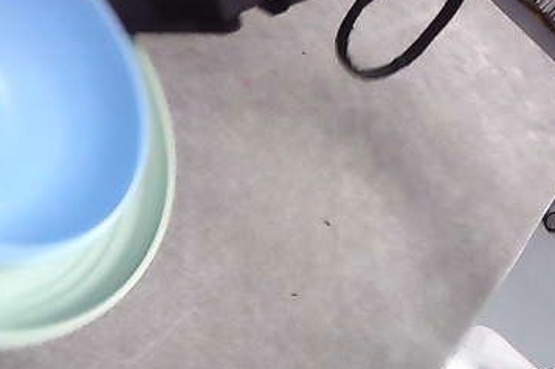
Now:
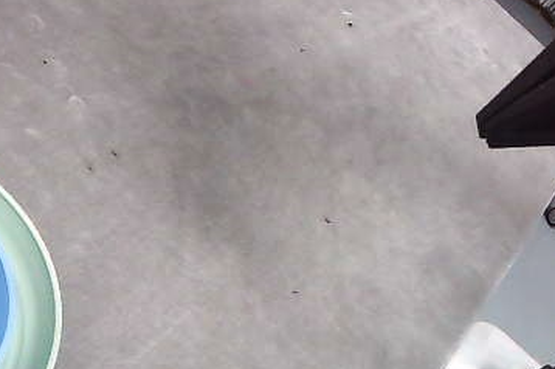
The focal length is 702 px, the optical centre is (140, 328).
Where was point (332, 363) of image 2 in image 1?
[331, 365]
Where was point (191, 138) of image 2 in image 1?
[192, 139]
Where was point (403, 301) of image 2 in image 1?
[402, 304]
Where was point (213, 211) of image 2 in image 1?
[213, 212]
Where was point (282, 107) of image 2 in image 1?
[283, 109]
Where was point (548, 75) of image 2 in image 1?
moved
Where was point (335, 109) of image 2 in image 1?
[336, 111]
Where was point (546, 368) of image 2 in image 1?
out of view
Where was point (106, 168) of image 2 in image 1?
hidden
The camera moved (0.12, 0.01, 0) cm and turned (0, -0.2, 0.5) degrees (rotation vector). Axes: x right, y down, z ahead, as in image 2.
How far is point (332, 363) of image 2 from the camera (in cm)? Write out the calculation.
In image 1: (331, 365)
Lens distortion: small
Corrected for the turn = (331, 365) rotated by (0, 0.2, -0.5) degrees = (334, 363)
Parallax in x = 334 - 332 = 2 px, too small to triangulate
Depth ~ 45.3 cm
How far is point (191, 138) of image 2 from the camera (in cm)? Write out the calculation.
In image 1: (192, 139)
Lens distortion: small
Corrected for the turn = (192, 139) rotated by (0, 0.2, -0.5) degrees = (193, 138)
Parallax in x = 193 - 191 = 2 px, too small to triangulate
Depth ~ 50.1 cm
